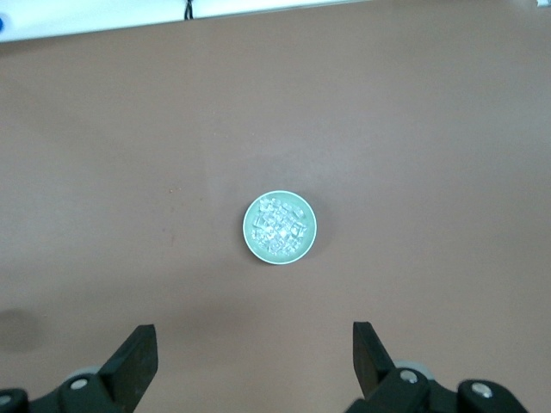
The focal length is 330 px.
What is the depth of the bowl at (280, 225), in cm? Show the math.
Actual size: about 13.7 cm
Edge pixels: (279, 190), (279, 264)
Apparent size = 264 - 190 = 74 px
Depth = focal length * actual size / apparent size = 330 * 13.7 / 74 = 61.1 cm
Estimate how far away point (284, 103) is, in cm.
65.9
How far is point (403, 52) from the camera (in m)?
0.672
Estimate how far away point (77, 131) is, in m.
0.637
